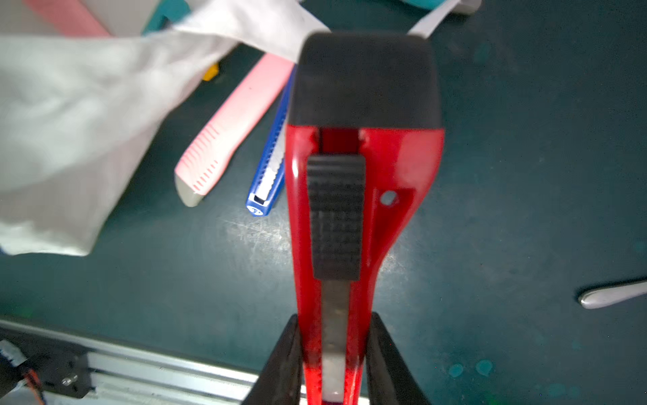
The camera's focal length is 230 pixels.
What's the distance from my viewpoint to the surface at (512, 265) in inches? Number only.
8.3
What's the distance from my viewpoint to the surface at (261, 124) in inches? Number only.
8.0
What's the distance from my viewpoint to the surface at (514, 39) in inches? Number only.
6.8
